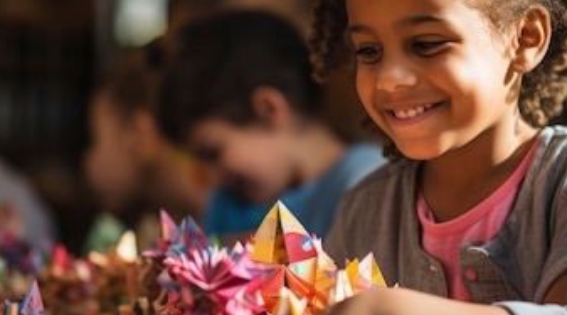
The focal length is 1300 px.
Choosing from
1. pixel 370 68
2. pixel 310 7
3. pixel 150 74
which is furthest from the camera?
pixel 150 74

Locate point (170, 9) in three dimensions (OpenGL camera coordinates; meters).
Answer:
(-0.76, 1.00, -8.79)

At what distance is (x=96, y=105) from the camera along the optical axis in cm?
429

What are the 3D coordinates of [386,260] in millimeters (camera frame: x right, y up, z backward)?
(140, -140, -1779)

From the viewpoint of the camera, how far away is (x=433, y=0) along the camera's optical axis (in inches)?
62.0

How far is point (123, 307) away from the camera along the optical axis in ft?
4.85

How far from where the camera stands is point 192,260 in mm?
1276

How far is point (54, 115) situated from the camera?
877 centimetres

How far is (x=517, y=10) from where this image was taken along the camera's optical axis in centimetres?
167

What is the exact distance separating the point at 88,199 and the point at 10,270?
2.80m

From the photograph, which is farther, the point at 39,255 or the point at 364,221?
the point at 39,255

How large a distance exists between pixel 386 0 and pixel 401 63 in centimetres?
8

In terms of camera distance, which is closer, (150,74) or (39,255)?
(39,255)

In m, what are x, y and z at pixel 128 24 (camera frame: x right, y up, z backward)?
(-1.13, 0.97, -9.59)

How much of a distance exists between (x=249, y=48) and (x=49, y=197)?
552cm

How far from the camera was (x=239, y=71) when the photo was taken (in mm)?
3028

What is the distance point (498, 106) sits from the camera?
5.47 ft

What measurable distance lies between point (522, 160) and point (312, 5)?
495 millimetres

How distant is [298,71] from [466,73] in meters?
1.41

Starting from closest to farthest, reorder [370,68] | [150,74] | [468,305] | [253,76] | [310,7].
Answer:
[468,305], [370,68], [310,7], [253,76], [150,74]

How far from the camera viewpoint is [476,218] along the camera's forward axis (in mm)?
1663

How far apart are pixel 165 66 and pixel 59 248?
133 cm
